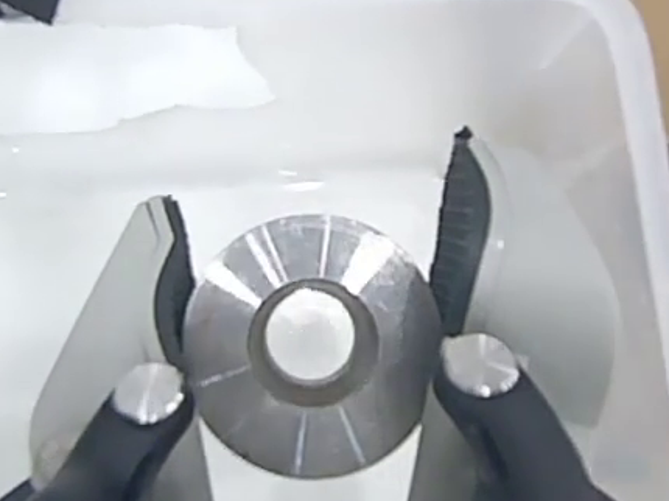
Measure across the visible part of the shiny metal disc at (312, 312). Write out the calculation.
Physical size ≈ 3.9 cm
Edge pixels: (312, 215), (312, 476)
Apparent size = 476 - 215 = 261 px
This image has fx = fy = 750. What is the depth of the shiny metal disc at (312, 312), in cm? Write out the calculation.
Distance = focal length × physical size / apparent size = 750 × 3.9 / 261 = 11.2 cm
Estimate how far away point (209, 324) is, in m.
0.11
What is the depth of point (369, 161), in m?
0.23
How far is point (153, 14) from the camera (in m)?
0.15
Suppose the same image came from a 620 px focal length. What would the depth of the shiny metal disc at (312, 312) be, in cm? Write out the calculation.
Distance = focal length × physical size / apparent size = 620 × 3.9 / 261 = 9.3 cm
